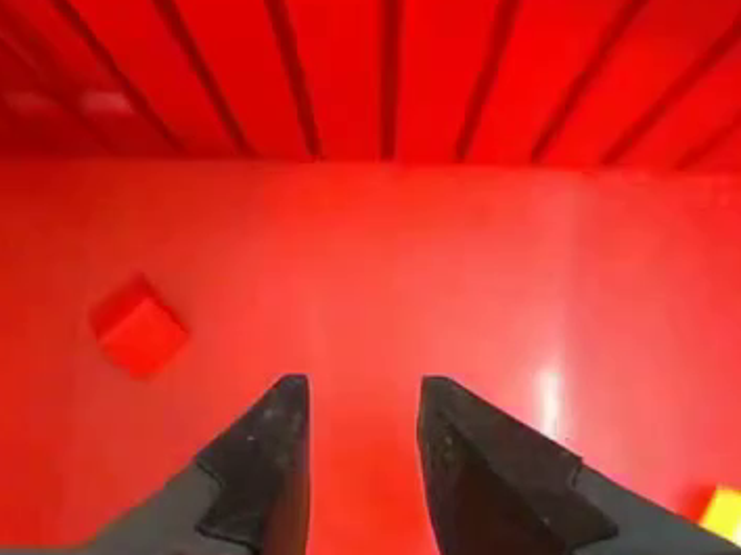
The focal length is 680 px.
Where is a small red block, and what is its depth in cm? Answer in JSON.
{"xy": [141, 325], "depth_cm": 30.3}
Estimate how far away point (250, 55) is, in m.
0.223
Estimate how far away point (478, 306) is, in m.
0.304
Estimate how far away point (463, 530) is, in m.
0.084
